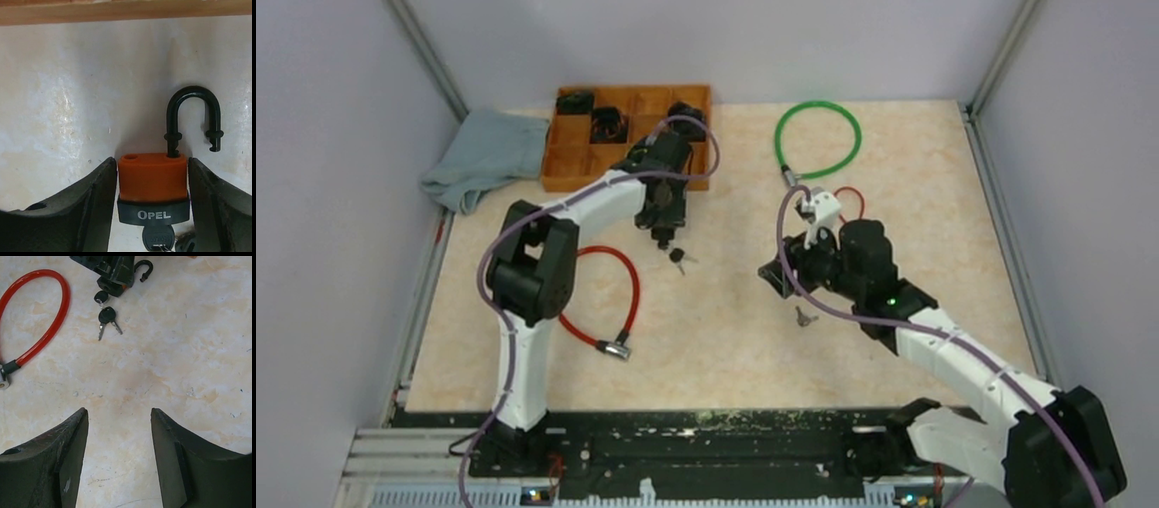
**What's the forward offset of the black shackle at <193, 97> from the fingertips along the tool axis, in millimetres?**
Approx. 23 millimeters.

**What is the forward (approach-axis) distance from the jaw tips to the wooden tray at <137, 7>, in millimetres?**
Approx. 36 millimeters.

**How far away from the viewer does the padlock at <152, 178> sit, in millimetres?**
Approx. 132 millimeters.

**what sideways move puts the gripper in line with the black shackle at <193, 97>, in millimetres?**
24 millimeters right.

